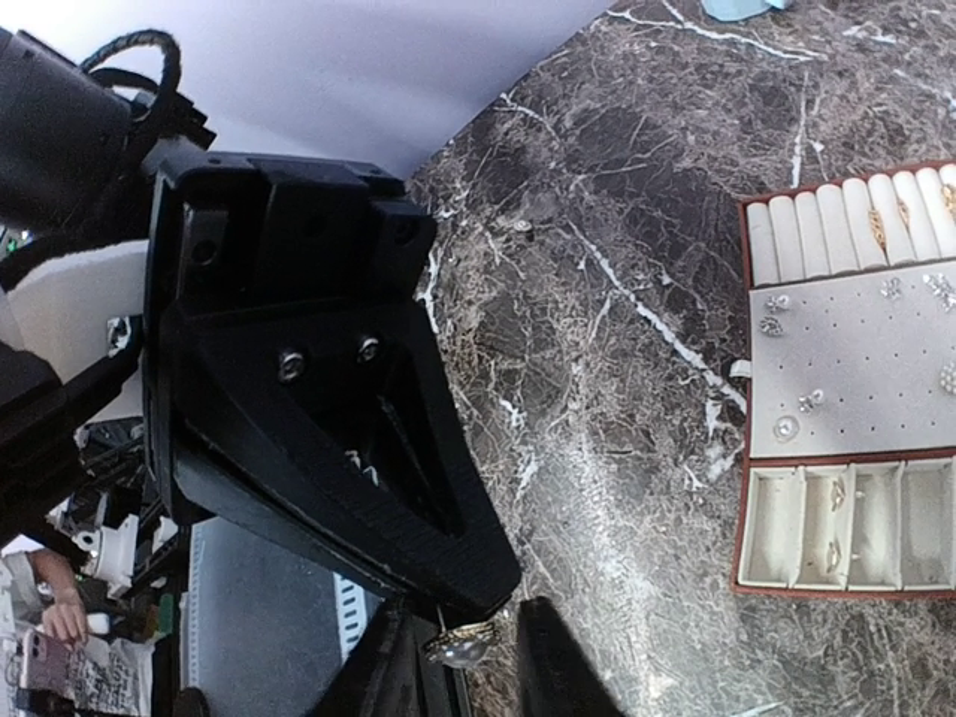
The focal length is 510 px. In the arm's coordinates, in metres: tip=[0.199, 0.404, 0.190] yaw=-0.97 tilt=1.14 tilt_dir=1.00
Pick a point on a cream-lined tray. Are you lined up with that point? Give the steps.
Cream-lined tray: pixel (868, 526)
Going straight down, the gripper lands at: (466, 619)
Gap right in the picture ≈ 0.087 m
Gap up in the picture ≈ 0.022 m
Picture right, in the arm's axes = (cos(yaw), sin(yaw)) = (cos(-0.97), sin(-0.97)) = (0.565, -0.825)
Picture up, in the arm's axes = (-sin(yaw), cos(yaw)) = (0.825, 0.565)
Move = gap right × picture right + gap up × picture up = 0.087 × (0.565, -0.825) + 0.022 × (0.825, 0.565) = (0.067, -0.059) m
Target = tip + move = (0.199, 0.404) + (0.067, -0.059) = (0.266, 0.345) m
Distance to move = √(0.067² + (-0.059)²) = 0.089 m
Lined up (within 0.02 m)? 0.089 ≥ 0.02, so no
